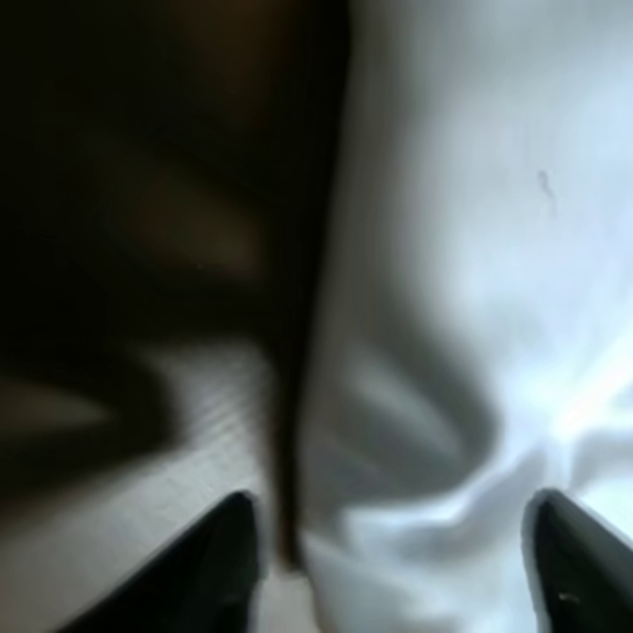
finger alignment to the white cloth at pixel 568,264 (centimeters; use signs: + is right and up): (4.4, 2.0)
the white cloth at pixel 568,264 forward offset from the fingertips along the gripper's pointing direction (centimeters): 6.5
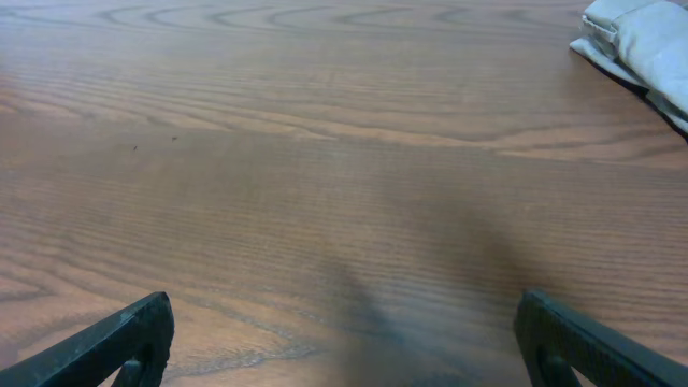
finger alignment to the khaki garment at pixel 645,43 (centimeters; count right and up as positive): (27.2, 6.4)
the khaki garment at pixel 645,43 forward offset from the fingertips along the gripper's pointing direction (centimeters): 26.9
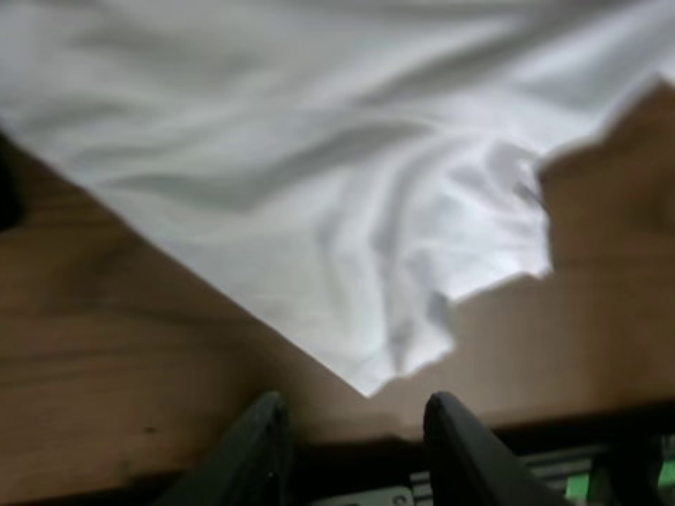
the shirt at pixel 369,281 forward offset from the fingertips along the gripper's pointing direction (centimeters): 14.2
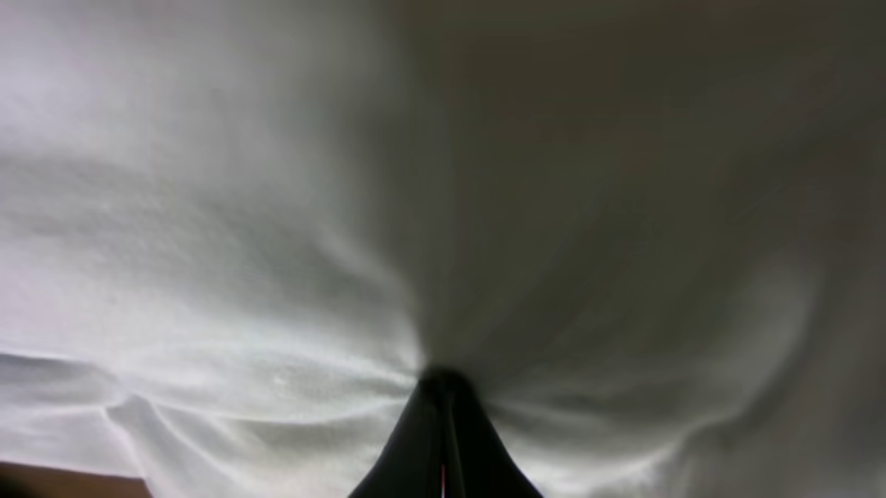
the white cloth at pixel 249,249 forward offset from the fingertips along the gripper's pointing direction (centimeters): 2.1
